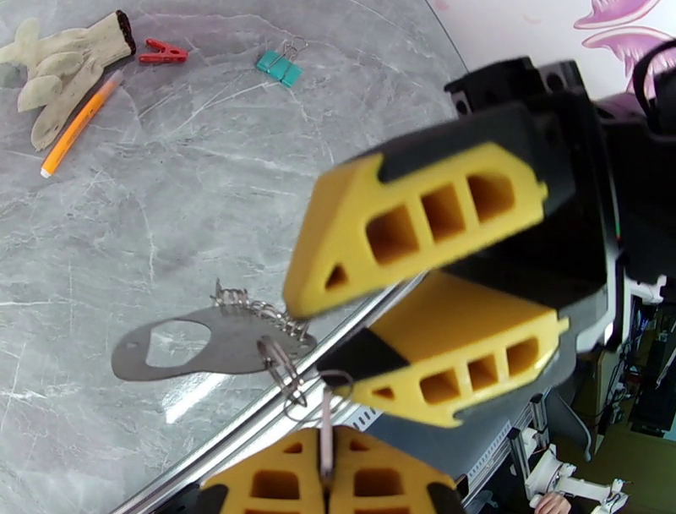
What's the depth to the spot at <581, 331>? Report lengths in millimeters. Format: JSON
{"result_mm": 81}
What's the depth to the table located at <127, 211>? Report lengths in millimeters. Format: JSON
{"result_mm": 306}
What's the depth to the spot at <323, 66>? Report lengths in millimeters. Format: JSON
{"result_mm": 405}
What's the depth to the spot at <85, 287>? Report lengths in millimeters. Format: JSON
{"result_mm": 287}
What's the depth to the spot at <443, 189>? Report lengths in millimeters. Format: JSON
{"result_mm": 71}
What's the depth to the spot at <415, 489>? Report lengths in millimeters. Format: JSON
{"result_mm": 59}
